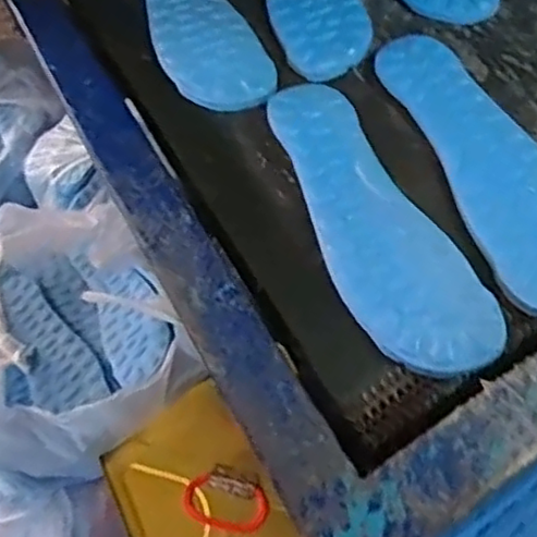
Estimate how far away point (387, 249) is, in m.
0.466
